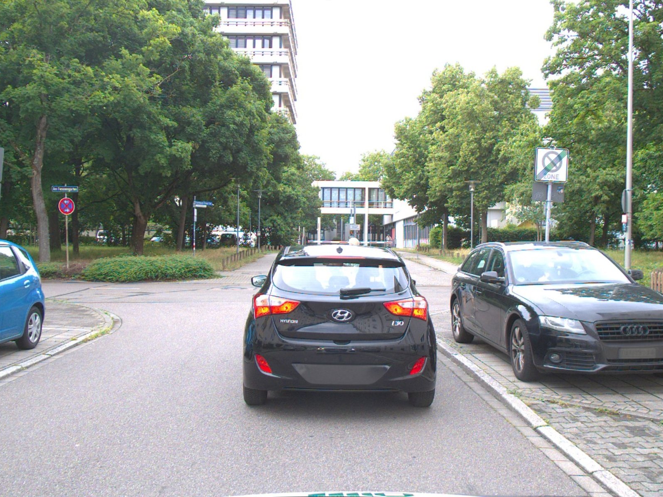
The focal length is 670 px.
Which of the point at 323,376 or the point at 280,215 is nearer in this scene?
the point at 323,376

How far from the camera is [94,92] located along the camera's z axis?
83.7ft

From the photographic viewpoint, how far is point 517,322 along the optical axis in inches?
291

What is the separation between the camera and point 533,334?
695 cm

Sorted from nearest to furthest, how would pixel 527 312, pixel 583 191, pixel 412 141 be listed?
pixel 527 312 < pixel 583 191 < pixel 412 141

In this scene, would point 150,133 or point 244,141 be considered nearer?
point 150,133

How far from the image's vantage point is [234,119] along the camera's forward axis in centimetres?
2935

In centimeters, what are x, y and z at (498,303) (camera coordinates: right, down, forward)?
(203, 63, 816)

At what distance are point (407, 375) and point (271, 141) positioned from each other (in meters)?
31.0

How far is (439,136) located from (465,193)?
4.09 metres

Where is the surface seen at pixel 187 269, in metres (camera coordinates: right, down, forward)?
(-5.52, 0.75, 25.54)

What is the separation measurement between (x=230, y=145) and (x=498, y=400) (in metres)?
24.7

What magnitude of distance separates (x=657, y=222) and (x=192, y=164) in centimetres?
2355

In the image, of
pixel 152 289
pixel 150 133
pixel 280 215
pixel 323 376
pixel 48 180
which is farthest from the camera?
pixel 280 215

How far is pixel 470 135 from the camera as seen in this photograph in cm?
4362

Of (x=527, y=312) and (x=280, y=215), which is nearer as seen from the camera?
(x=527, y=312)

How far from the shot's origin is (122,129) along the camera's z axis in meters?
32.3

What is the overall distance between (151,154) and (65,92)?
13.7 feet

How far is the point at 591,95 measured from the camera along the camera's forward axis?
24561mm

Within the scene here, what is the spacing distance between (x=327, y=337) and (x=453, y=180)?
130 ft

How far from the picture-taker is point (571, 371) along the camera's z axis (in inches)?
265

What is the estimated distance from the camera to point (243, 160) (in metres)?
30.7

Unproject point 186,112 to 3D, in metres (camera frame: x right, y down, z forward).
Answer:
(-6.28, -5.61, 28.91)
